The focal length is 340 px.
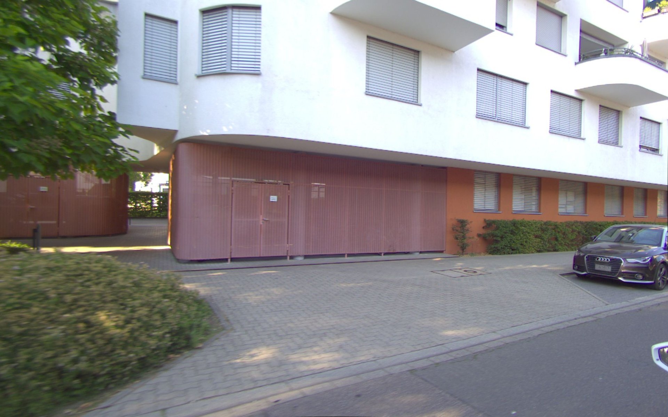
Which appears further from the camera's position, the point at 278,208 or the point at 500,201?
the point at 500,201

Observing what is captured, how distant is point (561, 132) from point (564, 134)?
232mm

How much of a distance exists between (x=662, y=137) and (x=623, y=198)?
11.0 feet

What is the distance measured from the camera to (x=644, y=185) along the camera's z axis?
19763 mm

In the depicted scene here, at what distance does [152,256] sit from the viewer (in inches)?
375

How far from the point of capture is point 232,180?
915cm

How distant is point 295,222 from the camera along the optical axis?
10011 mm

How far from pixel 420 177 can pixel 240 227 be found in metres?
6.48

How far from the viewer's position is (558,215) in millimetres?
15947

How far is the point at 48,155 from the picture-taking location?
6460 millimetres

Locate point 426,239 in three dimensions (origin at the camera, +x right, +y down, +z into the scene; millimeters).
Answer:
(3262, 985, 12452)

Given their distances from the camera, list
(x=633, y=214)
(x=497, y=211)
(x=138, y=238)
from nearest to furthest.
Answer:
(x=138, y=238)
(x=497, y=211)
(x=633, y=214)

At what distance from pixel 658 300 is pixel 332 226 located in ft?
24.7

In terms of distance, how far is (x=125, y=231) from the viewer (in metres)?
14.8

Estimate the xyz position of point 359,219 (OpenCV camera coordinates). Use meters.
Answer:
(0.73, 0.26, 10.99)

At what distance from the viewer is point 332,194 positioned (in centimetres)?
1050

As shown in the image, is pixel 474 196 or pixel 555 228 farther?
pixel 555 228

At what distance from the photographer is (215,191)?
29.2ft

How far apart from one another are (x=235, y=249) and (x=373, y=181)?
482cm

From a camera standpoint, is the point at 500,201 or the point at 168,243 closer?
the point at 168,243

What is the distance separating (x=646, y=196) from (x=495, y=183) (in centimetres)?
1293

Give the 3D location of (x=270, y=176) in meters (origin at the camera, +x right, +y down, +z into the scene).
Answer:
(-1.87, -0.94, 9.64)

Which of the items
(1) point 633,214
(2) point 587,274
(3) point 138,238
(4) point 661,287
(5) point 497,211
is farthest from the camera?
(1) point 633,214
